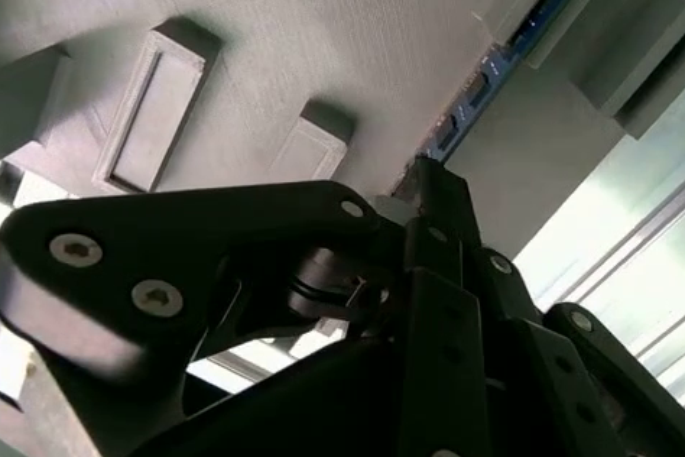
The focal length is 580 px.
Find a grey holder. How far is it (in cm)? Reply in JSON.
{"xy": [178, 58], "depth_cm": 16.3}
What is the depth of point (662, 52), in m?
0.144
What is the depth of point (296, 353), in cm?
24.4
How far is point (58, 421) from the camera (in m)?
0.071
